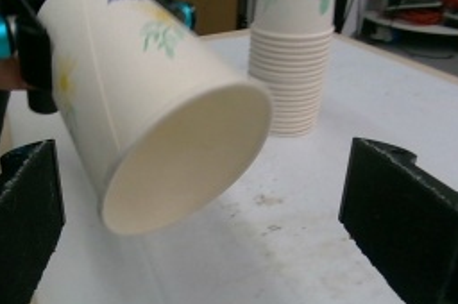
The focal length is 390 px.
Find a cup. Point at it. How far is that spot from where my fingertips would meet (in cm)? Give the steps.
Where the fingertips would meet: pixel (202, 206), depth ≈ 11.2 cm
Cup: pixel (167, 113), depth ≈ 10.7 cm
Ahead = object depth − fingertip depth = 10.7 − 11.2 = -0.5 cm
Right of the fingertips ≈ -1.0 cm
Down from the fingertips ≈ -2.6 cm
Straight-line distance = √(ahead² + right² + down²) = √((-0.5)² + (-1.0)² + (-2.6)²) = 2.8 cm
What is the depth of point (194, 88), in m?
0.108
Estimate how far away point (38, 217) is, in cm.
9.2
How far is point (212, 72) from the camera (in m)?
0.111
